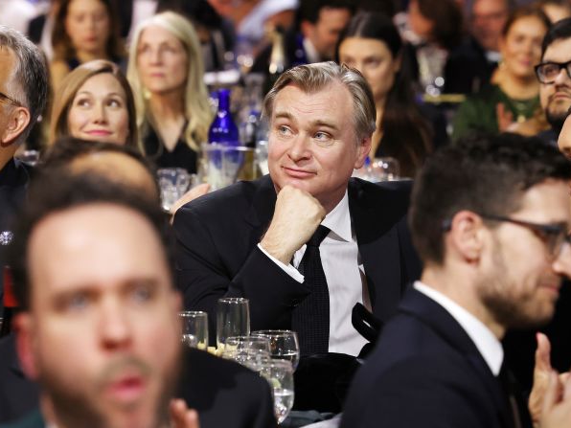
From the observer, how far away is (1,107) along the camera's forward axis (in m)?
6.53

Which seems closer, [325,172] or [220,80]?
[325,172]

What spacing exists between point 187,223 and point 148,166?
201 centimetres

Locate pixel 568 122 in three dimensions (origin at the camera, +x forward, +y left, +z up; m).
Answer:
(5.91, -0.82, 0.27)

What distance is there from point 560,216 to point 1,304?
2376 millimetres

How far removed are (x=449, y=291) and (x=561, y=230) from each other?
0.28 meters

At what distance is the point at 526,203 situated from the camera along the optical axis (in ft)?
11.8

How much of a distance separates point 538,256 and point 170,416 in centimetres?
94

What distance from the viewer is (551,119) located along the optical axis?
8.31m

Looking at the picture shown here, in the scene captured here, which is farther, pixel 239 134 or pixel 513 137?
pixel 239 134

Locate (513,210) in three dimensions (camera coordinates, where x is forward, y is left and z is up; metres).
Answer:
(3.56, -0.40, 0.01)

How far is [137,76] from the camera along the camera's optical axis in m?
10.6

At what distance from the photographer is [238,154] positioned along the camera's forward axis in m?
8.28

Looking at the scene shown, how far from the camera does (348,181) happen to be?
6.28 metres

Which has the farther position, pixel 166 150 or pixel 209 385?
pixel 166 150

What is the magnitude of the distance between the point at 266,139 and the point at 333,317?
3105 mm

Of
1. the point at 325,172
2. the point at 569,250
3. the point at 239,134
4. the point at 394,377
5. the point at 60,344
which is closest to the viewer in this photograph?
the point at 60,344

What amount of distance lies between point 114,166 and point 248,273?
172cm

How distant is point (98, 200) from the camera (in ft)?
8.45

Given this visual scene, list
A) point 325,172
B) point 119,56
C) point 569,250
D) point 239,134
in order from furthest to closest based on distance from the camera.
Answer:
point 119,56 → point 239,134 → point 325,172 → point 569,250

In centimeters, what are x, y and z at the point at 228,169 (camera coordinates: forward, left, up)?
(827, 23, 18)

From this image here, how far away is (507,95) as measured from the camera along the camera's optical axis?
11358mm

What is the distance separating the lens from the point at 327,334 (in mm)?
5657
